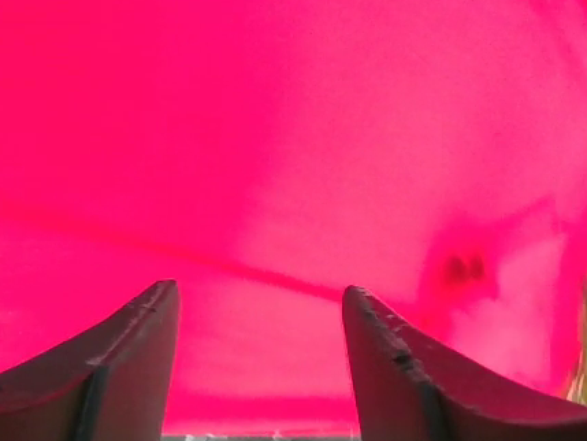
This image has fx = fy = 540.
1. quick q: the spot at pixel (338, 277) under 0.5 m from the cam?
Yes
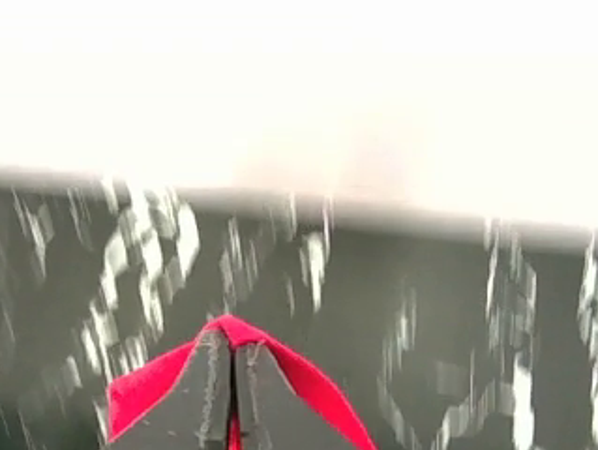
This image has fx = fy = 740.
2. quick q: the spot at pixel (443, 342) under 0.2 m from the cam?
No
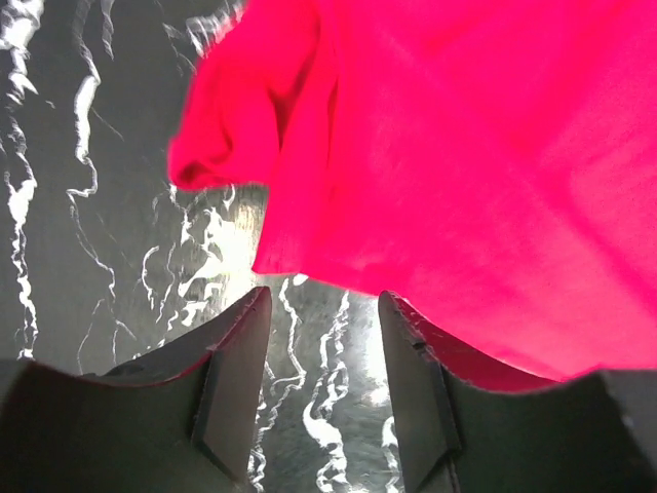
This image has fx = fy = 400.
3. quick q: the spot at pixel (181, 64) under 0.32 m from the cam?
Yes
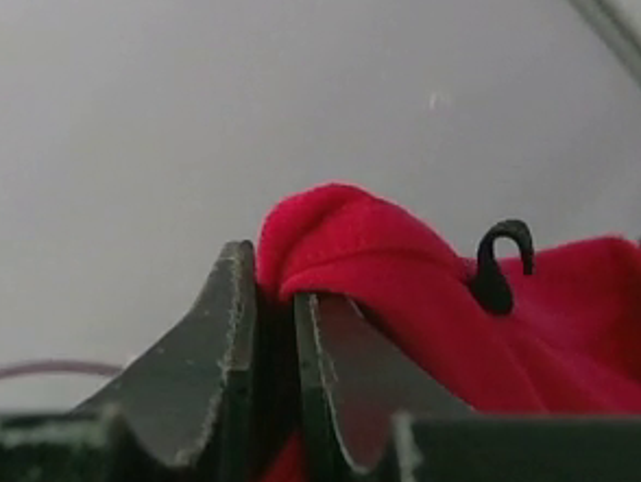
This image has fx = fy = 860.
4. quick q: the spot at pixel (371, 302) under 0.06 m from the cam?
No
